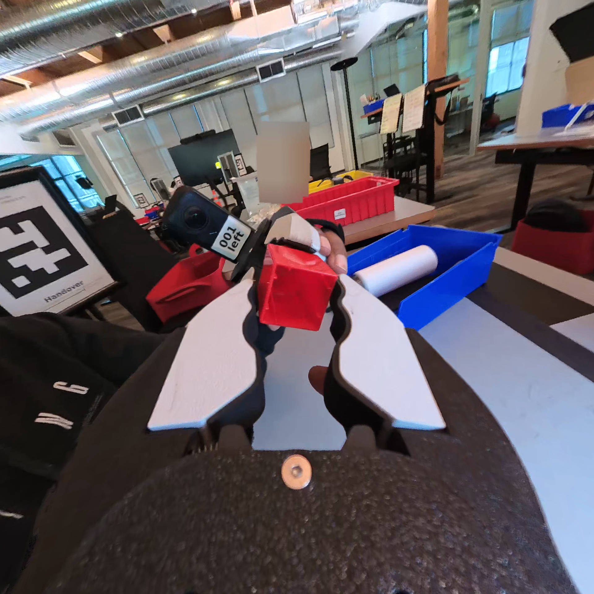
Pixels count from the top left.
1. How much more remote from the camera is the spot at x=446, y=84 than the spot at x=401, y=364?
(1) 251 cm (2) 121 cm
(1) 251 cm
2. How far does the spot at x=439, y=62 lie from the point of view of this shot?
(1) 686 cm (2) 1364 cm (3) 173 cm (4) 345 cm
(4) 345 cm
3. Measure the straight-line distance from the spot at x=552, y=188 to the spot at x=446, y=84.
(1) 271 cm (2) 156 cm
(2) 156 cm
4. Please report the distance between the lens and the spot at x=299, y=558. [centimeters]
4 cm
